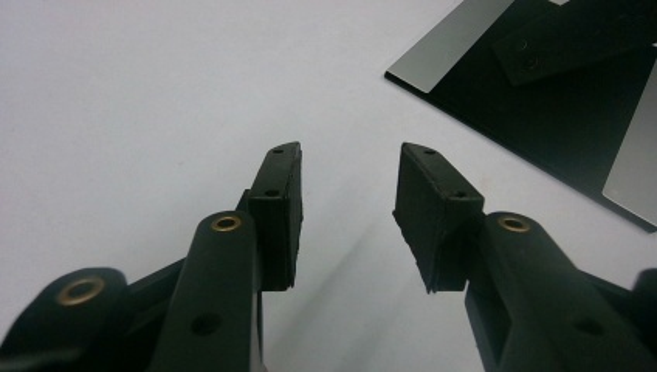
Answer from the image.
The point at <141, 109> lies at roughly 178 millimetres from the camera.
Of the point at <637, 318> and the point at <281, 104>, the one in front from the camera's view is the point at <637, 318>.
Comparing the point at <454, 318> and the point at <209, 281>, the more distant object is the point at <454, 318>.
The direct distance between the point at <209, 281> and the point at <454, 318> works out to 107 millimetres.
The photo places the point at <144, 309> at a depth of 65 millimetres.
